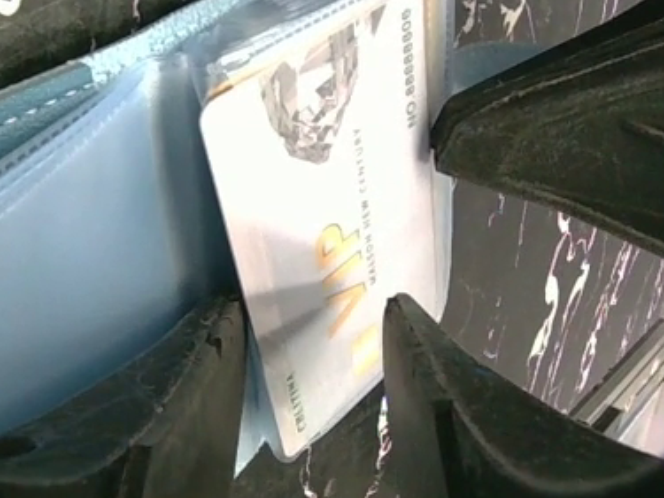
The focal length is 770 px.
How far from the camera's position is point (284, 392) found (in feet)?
0.526

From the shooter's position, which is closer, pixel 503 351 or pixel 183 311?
pixel 183 311

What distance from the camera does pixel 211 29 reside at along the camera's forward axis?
0.126 metres

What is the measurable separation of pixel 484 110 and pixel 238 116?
0.052m

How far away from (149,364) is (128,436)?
24 millimetres

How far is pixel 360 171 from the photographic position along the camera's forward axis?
155 millimetres

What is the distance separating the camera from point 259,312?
0.147m

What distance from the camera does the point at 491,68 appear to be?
18.9 cm

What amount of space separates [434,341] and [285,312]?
45 mm

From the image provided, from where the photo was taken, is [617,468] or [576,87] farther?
[576,87]

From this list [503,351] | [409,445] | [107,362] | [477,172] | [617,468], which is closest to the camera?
[617,468]

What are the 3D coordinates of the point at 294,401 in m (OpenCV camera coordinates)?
(-0.008, 0.032, 0.163)

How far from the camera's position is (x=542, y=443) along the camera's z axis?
77 millimetres

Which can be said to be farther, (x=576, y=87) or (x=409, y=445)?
(x=576, y=87)

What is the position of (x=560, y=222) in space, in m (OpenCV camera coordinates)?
(0.099, -0.012, 0.333)

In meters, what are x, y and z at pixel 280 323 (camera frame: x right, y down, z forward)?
(-0.010, 0.015, 0.152)

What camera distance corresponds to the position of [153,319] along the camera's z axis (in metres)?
0.135

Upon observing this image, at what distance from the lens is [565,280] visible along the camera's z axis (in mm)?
369

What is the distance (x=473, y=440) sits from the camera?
0.253ft

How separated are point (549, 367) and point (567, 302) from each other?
3.8cm

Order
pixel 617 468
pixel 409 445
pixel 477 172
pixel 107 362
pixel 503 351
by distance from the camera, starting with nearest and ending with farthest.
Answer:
pixel 617 468, pixel 409 445, pixel 107 362, pixel 477 172, pixel 503 351

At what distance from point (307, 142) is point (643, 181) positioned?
0.071 metres

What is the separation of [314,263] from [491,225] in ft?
0.414
